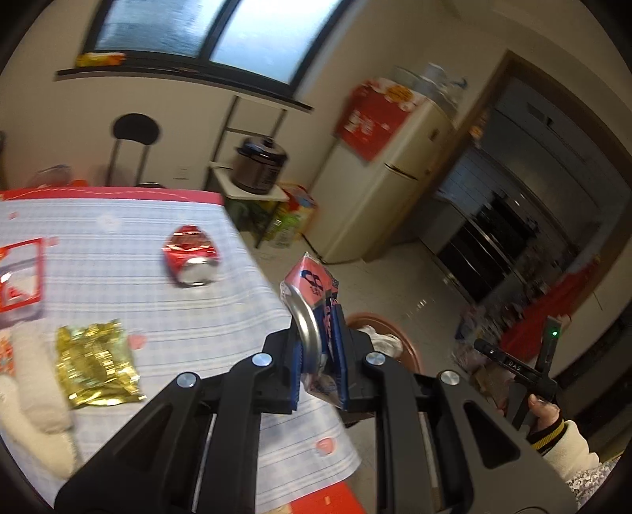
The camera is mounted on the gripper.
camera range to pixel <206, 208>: 52.4 cm
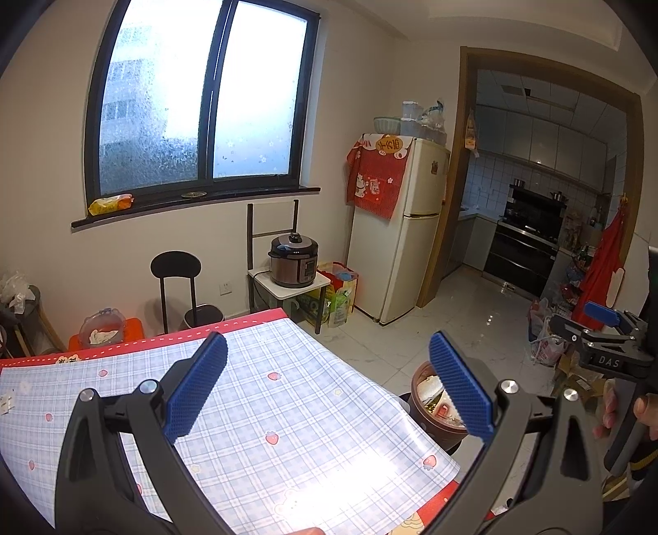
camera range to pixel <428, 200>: 162.3 cm
